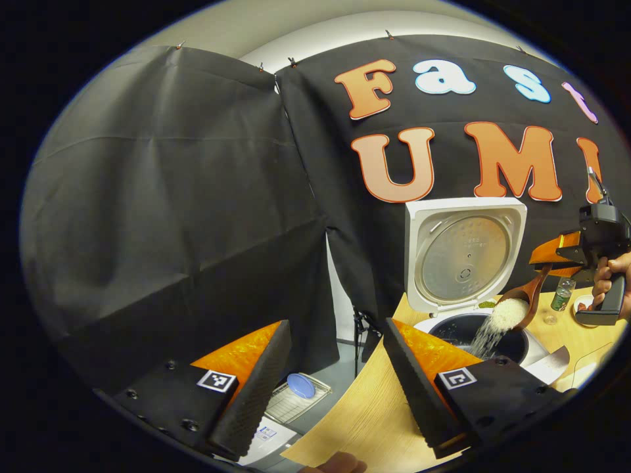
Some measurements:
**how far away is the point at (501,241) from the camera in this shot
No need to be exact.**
26cm

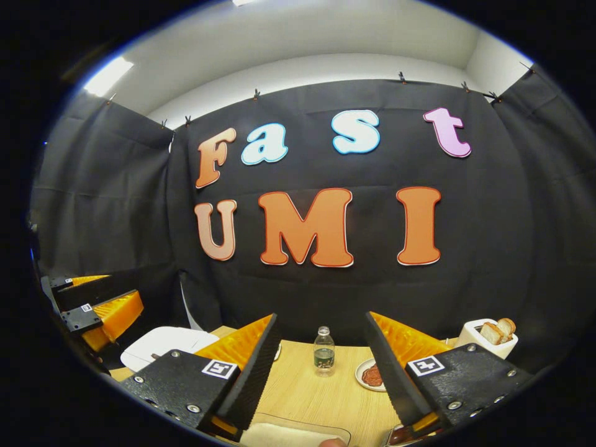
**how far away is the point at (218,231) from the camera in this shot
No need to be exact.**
85cm

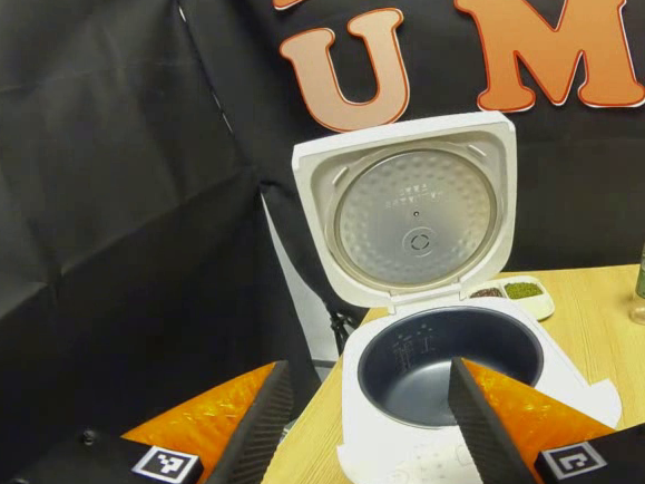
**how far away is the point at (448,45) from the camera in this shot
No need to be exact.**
58cm

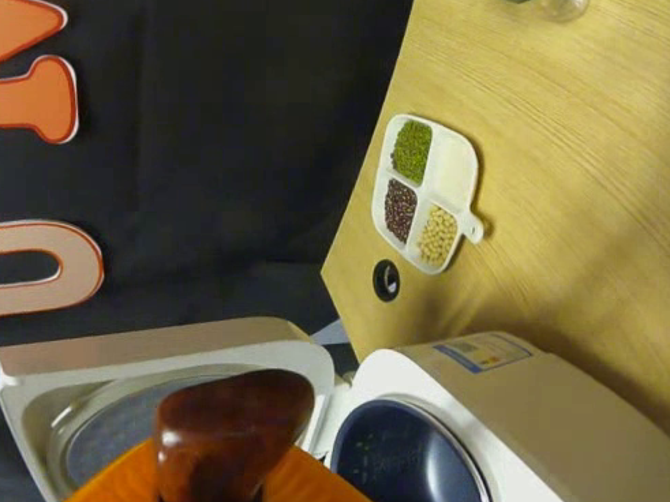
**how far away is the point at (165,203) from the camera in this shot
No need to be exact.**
55cm

